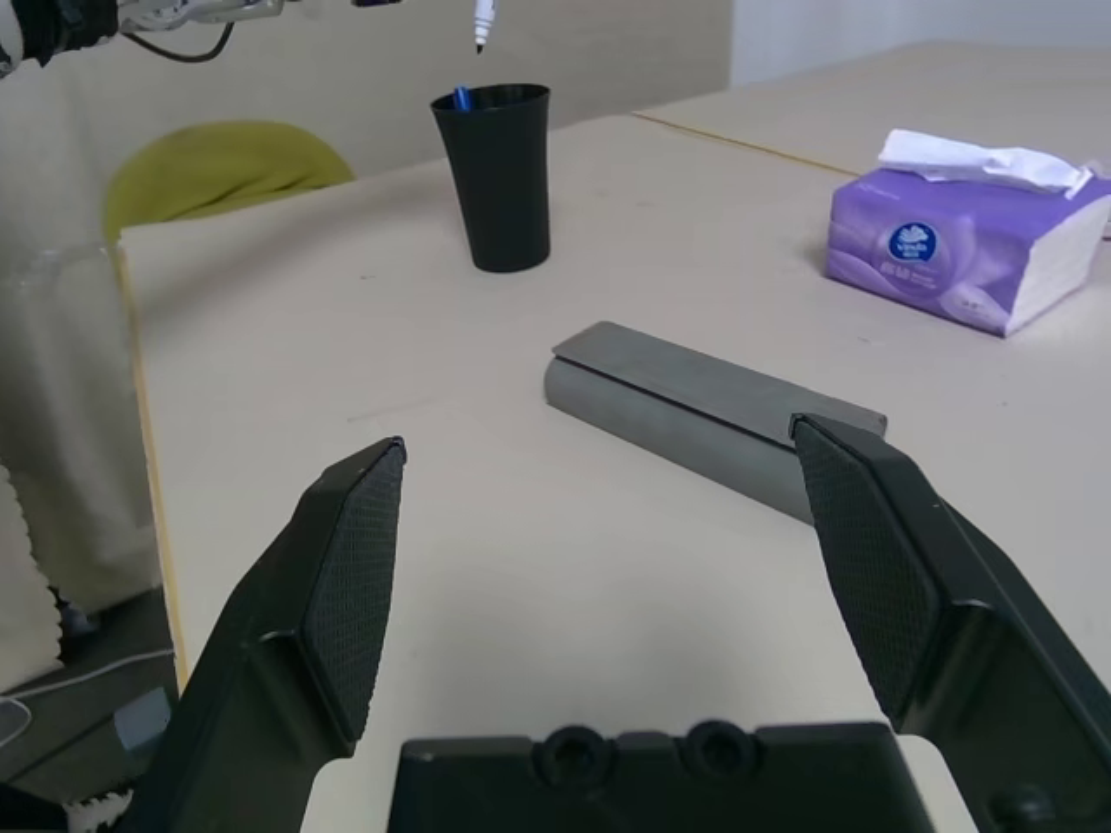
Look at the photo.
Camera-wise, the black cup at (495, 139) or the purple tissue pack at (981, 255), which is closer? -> The purple tissue pack, I think.
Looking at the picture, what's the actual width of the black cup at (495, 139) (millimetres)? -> My estimate is 65mm.
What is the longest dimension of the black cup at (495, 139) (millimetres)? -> 130mm or so.
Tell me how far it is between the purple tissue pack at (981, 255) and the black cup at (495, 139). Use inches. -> They're about 12in apart.
